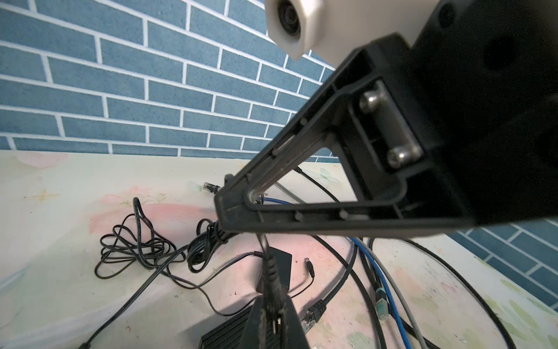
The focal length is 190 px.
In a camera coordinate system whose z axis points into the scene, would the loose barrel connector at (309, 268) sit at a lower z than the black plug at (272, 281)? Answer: No.
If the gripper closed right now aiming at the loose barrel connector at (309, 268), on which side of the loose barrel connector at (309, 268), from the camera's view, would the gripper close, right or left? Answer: Left.
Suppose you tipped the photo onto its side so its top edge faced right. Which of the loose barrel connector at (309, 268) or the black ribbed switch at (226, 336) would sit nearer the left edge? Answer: The black ribbed switch.
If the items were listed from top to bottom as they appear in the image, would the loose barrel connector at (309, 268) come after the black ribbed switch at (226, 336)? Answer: No.
